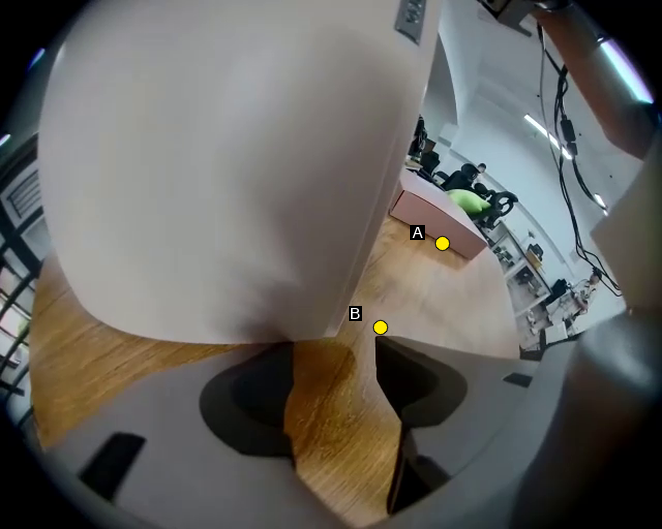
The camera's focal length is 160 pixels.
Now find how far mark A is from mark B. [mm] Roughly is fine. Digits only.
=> 264
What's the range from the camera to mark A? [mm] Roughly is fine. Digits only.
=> 292
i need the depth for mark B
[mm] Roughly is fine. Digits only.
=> 137
